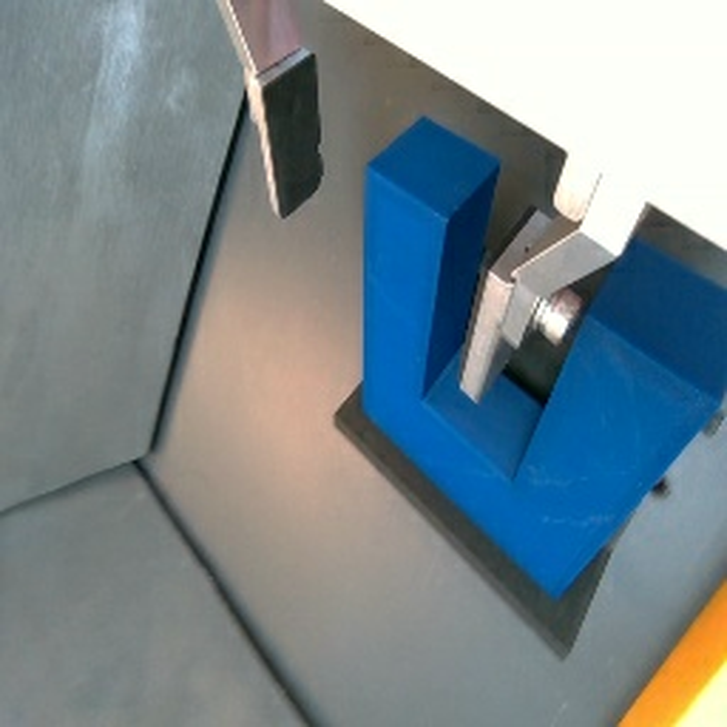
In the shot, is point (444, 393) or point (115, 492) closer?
point (444, 393)

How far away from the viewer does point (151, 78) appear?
26.4 centimetres

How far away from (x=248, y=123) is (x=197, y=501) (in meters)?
0.200

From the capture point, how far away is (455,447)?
16.9cm

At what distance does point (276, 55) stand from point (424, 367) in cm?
8.9

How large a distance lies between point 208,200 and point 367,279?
174mm

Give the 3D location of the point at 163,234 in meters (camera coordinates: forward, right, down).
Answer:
(0.292, -0.127, -0.064)

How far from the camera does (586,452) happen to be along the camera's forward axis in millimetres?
124

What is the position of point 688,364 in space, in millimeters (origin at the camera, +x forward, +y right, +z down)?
(97, 74, 0)

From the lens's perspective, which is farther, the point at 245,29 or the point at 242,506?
the point at 242,506

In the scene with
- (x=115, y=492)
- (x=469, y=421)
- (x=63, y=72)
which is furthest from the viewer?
(x=115, y=492)

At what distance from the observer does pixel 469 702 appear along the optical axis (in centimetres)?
22.1

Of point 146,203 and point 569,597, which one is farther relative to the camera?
point 146,203

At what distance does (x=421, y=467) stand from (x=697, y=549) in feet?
0.357

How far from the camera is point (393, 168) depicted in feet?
0.436

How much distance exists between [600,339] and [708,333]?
0.024 metres

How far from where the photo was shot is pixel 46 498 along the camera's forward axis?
1.125ft

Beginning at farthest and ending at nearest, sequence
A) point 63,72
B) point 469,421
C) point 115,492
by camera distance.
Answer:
point 115,492 → point 63,72 → point 469,421

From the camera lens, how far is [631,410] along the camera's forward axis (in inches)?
4.24

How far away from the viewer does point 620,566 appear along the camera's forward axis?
0.185 m

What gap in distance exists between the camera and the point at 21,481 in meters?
0.330

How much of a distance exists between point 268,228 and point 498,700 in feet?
0.763

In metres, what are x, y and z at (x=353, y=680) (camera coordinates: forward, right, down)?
(0.256, -0.001, 0.139)
